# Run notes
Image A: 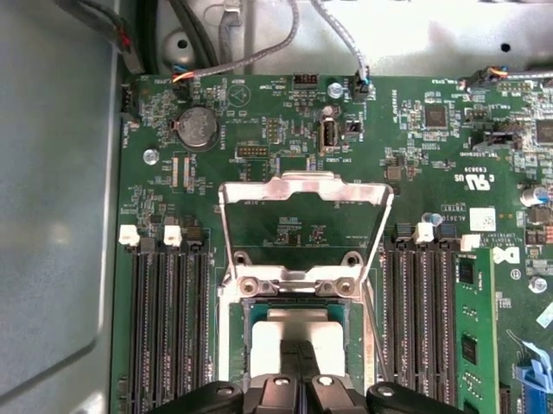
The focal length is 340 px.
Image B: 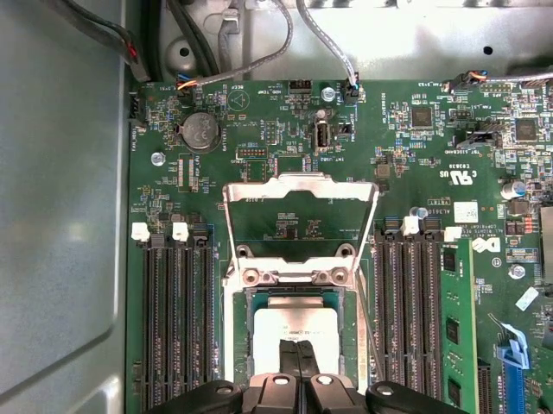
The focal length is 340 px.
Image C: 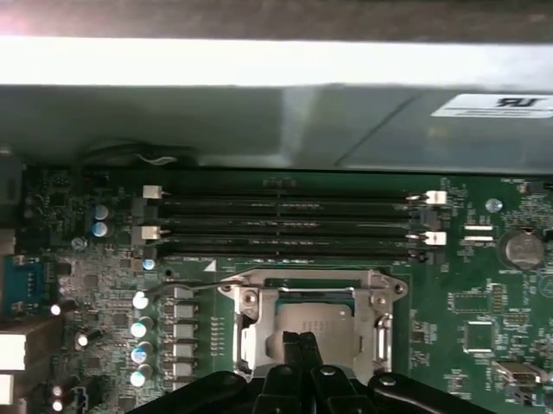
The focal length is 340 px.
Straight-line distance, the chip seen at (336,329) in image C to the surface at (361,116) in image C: 0.122 m.
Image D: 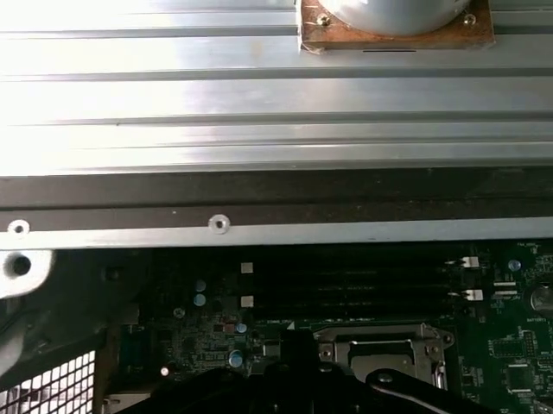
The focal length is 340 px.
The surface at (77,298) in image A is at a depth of 0.143 m.
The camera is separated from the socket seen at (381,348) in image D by 0.216 m.
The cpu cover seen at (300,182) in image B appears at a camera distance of 0.128 m.
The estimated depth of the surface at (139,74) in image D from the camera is 0.276 m.
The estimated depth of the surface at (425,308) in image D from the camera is 0.224 m.
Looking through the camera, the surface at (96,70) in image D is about 0.277 m away.
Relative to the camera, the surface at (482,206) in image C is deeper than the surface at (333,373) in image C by 0.076 m.
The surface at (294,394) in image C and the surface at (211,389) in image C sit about 0.024 m from each other.
